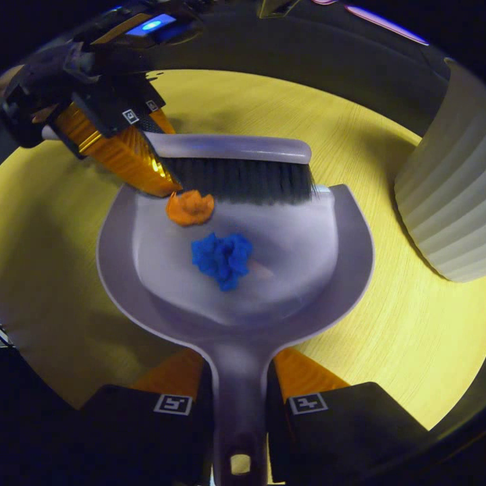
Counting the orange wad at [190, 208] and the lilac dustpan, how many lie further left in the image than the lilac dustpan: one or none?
one
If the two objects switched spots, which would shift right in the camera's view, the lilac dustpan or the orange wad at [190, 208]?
the orange wad
